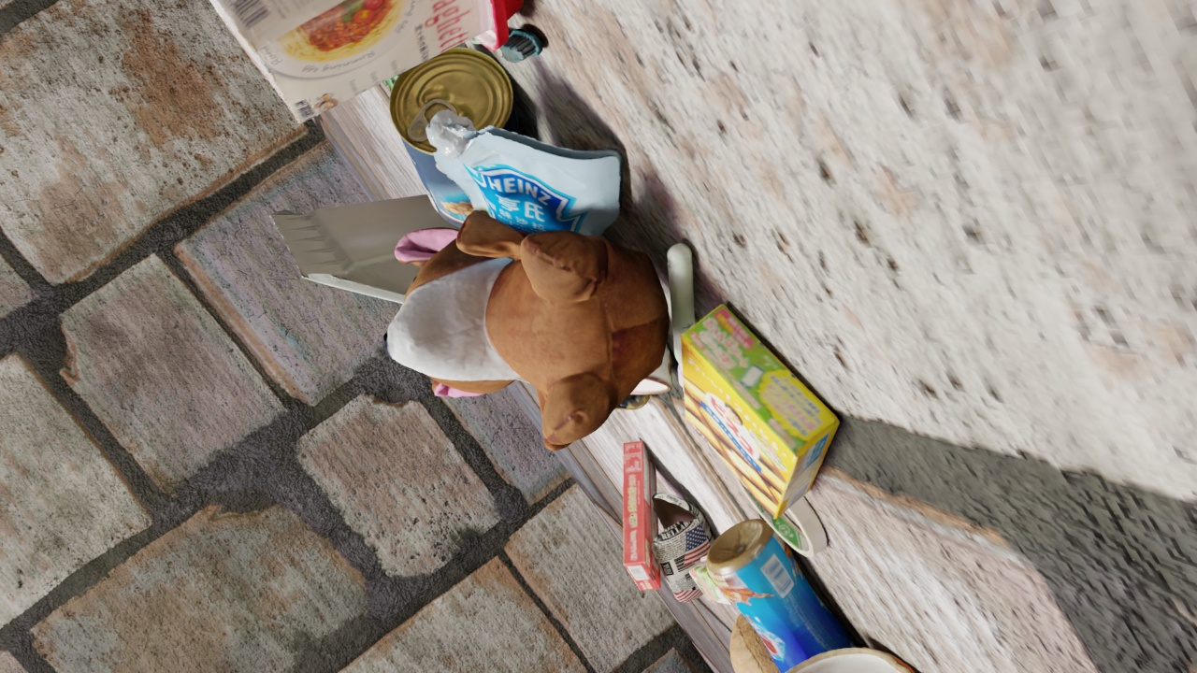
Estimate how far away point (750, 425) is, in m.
0.47
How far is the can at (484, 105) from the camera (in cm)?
56.7
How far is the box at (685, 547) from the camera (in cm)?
97.5
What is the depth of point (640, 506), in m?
0.96
